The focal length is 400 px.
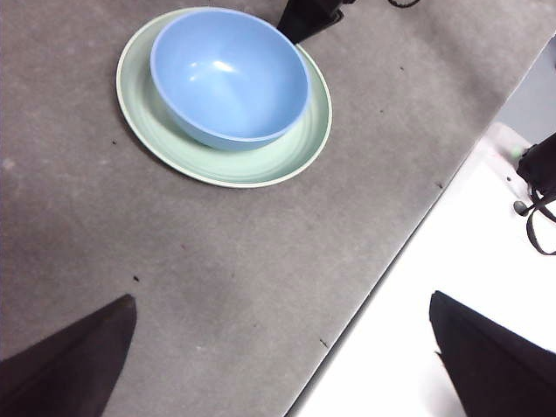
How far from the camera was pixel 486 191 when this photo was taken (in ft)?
1.452

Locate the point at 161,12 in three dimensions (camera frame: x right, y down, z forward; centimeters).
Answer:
(-12.2, -20.6, 42.1)

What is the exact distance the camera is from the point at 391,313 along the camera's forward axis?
0.353 metres

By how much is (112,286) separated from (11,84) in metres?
0.199

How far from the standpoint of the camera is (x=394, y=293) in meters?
0.362

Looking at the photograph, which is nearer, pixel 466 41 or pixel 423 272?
pixel 423 272

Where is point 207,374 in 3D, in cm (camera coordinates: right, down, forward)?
(-5.2, 12.2, 29.3)

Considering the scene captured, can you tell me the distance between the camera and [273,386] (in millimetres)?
302

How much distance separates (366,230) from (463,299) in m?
0.114

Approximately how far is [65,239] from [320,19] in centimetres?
31.0

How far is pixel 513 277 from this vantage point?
0.406 meters

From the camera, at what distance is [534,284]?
1.345 feet

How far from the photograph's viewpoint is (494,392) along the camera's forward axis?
0.089m

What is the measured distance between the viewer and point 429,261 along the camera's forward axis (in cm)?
38.6

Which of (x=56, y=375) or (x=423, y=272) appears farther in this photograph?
(x=423, y=272)

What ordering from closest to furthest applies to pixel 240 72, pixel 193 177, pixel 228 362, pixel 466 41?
pixel 228 362, pixel 193 177, pixel 240 72, pixel 466 41

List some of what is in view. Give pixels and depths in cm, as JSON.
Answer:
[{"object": "blue bowl", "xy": [227, 77], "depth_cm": 40.0}]

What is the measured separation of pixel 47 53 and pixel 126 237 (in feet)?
0.628
